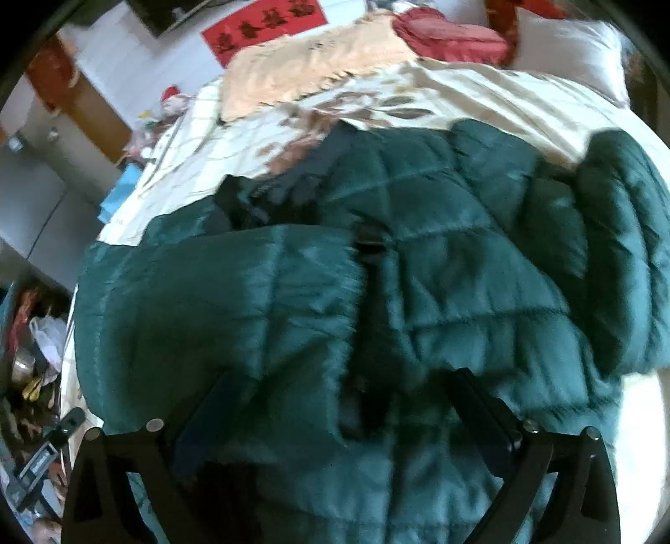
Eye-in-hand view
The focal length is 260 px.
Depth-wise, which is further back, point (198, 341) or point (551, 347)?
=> point (198, 341)
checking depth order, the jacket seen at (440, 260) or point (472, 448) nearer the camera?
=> point (472, 448)
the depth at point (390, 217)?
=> 156 millimeters
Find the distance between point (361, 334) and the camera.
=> 128 millimeters
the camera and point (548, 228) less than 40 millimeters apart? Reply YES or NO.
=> NO
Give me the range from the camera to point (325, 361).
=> 114 millimeters
